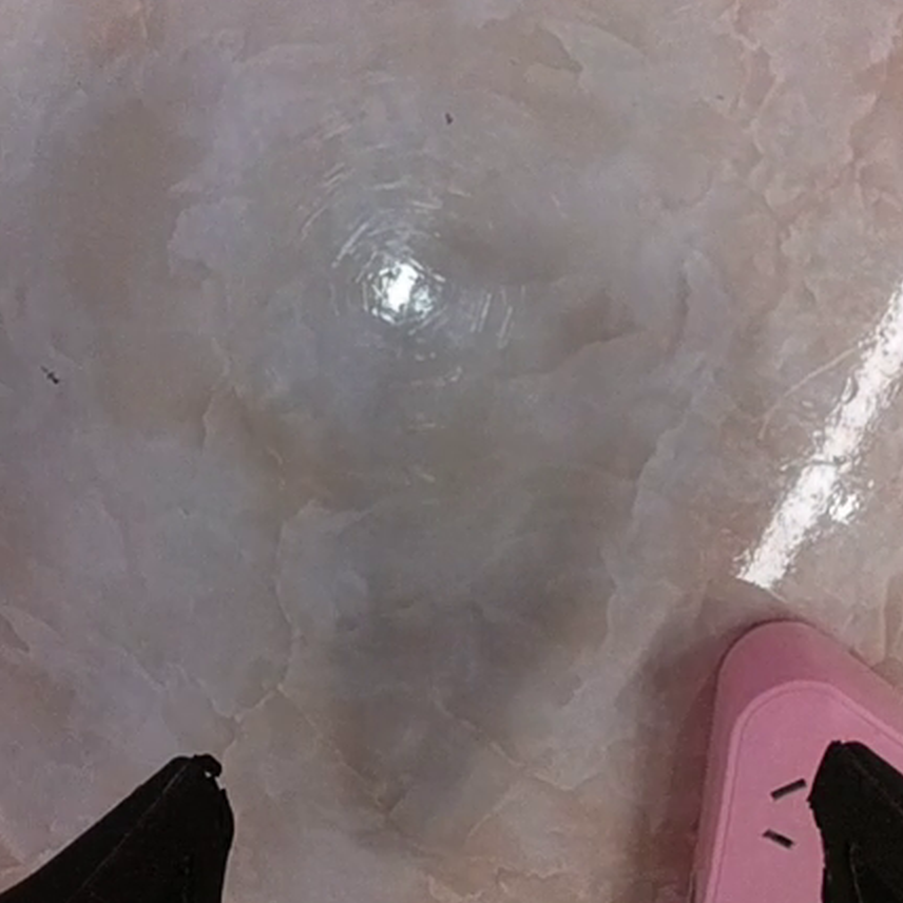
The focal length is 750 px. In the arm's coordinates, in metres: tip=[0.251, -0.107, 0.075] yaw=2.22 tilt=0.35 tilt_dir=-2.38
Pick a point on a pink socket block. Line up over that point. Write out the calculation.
Pink socket block: pixel (792, 693)
Where the gripper would land: (525, 619)
Offset right in the picture ≈ 0.052 m
Offset up in the picture ≈ -0.007 m
Picture right, in the arm's axes = (cos(yaw), sin(yaw)) = (cos(2.22), sin(2.22)) = (-0.605, 0.797)
Picture up, in the arm's axes = (-sin(yaw), cos(yaw)) = (-0.797, -0.605)
Move = offset right × picture right + offset up × picture up = 0.052 × (-0.605, 0.797) + (-0.007) × (-0.797, -0.605) = (-0.026, 0.046) m
New position = tip + move = (0.251, -0.107) + (-0.026, 0.046) = (0.225, -0.061) m
Distance to move = √((-0.026)² + 0.046²) = 0.053 m
Lined up to begin with (within 0.02 m)? 0.053 ≥ 0.02, so no
